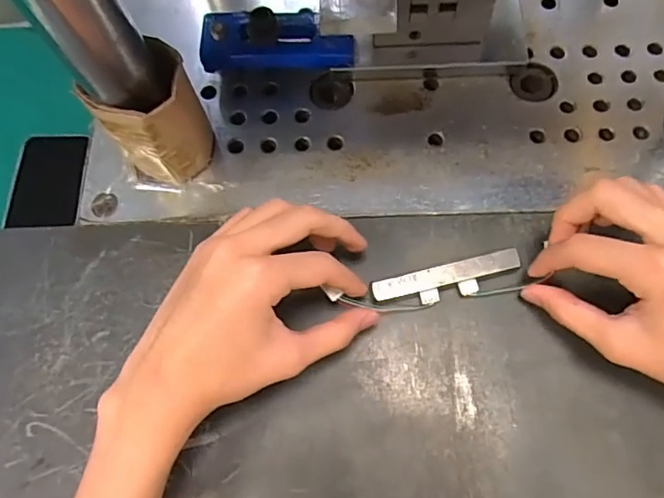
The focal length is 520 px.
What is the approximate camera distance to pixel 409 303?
33.9cm

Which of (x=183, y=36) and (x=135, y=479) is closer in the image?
(x=135, y=479)

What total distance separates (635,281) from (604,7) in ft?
0.89

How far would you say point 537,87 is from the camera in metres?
0.40

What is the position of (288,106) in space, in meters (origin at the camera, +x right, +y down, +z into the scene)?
(-0.033, -0.110, 0.406)

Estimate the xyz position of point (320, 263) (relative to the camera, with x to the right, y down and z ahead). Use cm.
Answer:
(-0.6, 0.8, 29.2)

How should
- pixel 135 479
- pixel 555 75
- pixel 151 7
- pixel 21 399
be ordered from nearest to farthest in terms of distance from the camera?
1. pixel 135 479
2. pixel 21 399
3. pixel 555 75
4. pixel 151 7

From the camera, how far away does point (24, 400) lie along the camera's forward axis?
1.123 ft

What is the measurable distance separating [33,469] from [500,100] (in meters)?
0.41

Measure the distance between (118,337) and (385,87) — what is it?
264 millimetres

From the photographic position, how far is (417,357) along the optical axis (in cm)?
33.2

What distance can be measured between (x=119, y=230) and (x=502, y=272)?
26.6 centimetres

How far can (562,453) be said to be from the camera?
311 millimetres

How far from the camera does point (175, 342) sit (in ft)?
0.91

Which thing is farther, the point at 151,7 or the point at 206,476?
the point at 151,7

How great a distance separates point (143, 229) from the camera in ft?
1.23

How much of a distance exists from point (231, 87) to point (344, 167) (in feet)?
0.38

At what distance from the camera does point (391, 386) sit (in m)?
0.33

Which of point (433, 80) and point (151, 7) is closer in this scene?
point (433, 80)

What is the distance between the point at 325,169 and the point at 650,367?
0.24 m

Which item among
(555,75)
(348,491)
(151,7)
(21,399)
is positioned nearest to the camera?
(348,491)

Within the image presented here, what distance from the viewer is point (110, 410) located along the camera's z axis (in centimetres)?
27.9

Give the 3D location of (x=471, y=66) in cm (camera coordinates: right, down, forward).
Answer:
(10.8, -14.1, 40.4)
